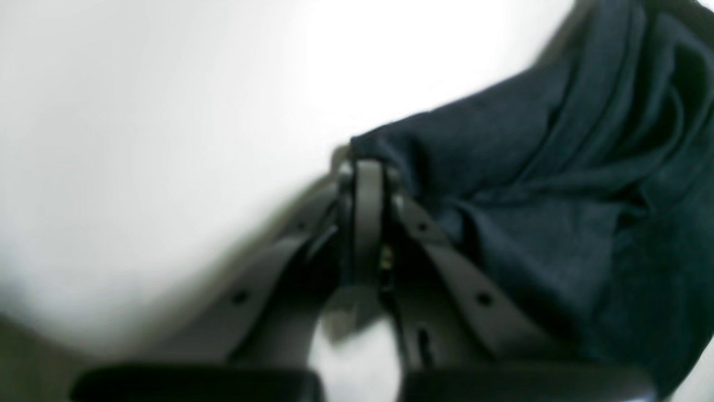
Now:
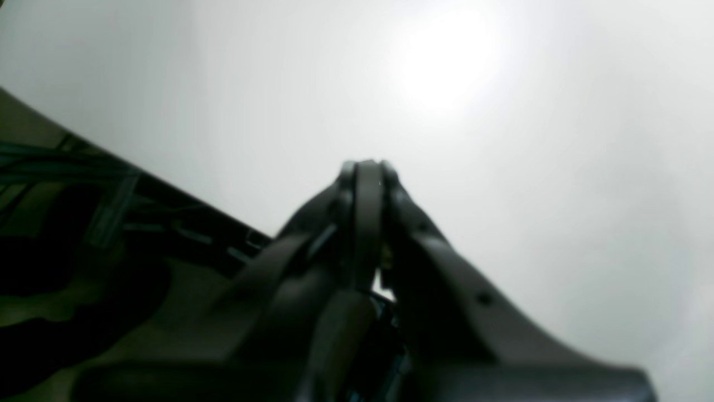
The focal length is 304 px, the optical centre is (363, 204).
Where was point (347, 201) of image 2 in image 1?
on the gripper
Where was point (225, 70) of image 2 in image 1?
[23, 94]
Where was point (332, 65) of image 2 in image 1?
[228, 104]
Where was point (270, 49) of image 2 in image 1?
[115, 64]
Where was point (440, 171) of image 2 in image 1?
hidden
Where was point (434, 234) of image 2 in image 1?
on the gripper
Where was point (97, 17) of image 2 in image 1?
out of view
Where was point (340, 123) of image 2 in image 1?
[240, 197]
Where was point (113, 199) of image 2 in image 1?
out of view
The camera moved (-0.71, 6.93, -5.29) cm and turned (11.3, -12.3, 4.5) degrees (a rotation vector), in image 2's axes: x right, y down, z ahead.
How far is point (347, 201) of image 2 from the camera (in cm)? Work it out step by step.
Match in image 1: it moves with the camera, so can't triangulate
Estimated depth ≈ 9.9 cm
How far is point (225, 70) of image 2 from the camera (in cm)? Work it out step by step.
Match in image 1: (23, 94)
Lens distortion: too large to triangulate
Estimated depth ≈ 16.9 cm
